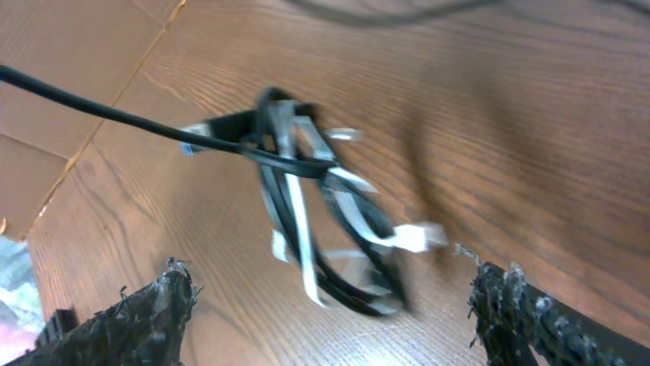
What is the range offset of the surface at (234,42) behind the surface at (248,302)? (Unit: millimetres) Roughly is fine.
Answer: 229 millimeters
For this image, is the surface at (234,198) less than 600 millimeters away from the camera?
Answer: Yes
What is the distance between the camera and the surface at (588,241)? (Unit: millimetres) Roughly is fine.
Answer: 220 millimeters
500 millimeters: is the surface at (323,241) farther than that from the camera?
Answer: No
